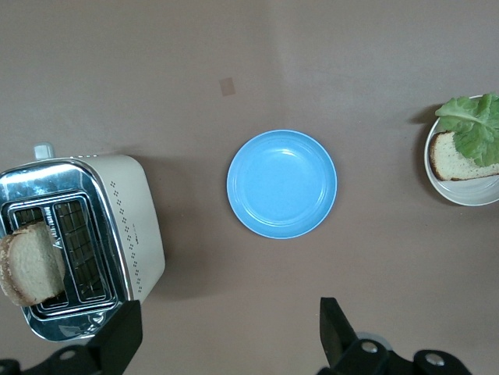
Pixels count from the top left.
### The toaster at 129,211 is how far from the blue plate at 283,183 in inches?
about 10.6 in

### Estimate the distance between the camera and the beige plate at 468,191. In inches, please.
about 22.0 in

### From this vantage point, how far off is the toaster in inches?
about 17.4 in

### How far does the camera sit from the blue plate at 283,183 in inches?
about 22.0 in

